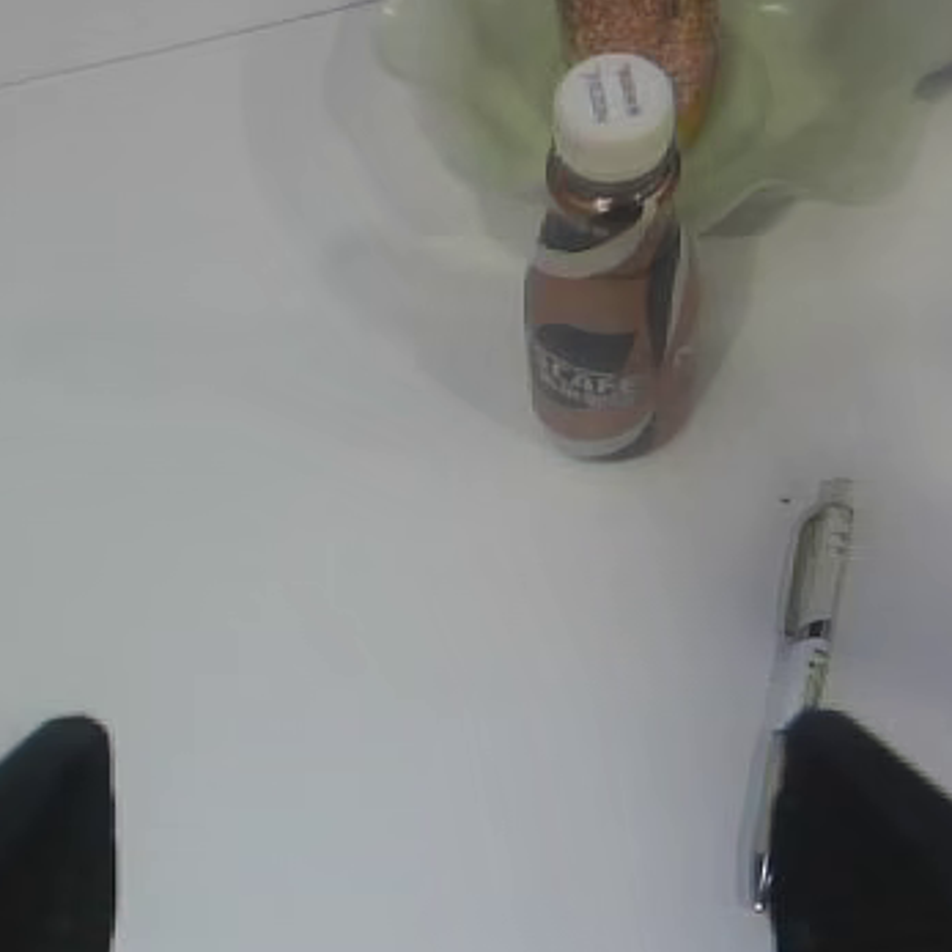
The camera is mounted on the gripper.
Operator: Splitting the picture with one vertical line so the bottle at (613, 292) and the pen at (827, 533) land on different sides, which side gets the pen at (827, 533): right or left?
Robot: right
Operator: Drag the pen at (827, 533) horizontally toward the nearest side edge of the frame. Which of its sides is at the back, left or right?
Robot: left
